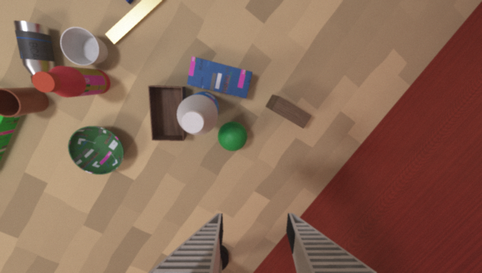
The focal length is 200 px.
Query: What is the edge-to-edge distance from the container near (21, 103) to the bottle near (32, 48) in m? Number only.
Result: 0.018
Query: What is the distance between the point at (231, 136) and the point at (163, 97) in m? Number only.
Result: 0.178
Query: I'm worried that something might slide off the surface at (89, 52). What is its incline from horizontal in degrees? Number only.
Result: 0
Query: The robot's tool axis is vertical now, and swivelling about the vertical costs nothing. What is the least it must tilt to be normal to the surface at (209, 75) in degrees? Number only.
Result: 0
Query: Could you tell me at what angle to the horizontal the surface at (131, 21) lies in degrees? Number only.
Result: 0
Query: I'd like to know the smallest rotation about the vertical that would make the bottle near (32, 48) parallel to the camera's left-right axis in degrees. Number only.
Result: 86
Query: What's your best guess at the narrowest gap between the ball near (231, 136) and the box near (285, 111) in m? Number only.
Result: 0.067
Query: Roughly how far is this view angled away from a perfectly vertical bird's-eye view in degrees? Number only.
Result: 16
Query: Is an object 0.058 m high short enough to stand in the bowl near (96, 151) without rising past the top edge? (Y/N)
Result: N
